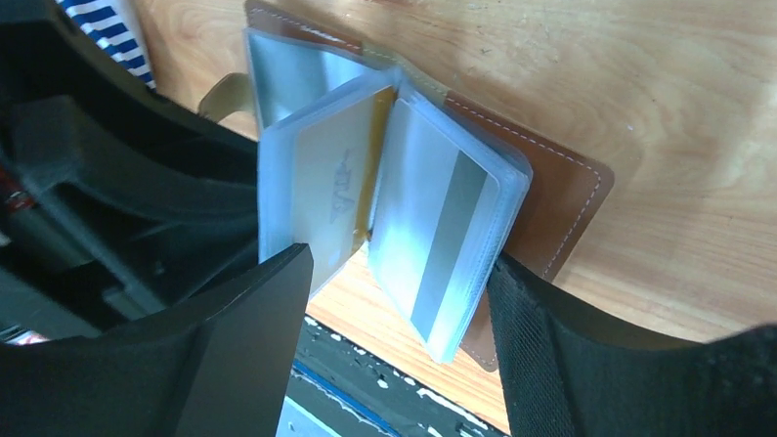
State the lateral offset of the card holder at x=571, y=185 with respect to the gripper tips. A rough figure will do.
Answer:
right: 6 cm
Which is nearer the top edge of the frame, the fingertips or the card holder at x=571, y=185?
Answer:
the card holder at x=571, y=185
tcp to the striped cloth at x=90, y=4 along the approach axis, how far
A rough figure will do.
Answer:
approx. 14 cm
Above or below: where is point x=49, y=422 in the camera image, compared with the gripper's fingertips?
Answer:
below
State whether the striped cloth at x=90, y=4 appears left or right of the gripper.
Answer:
left
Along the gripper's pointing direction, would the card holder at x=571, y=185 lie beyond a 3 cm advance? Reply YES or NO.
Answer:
NO
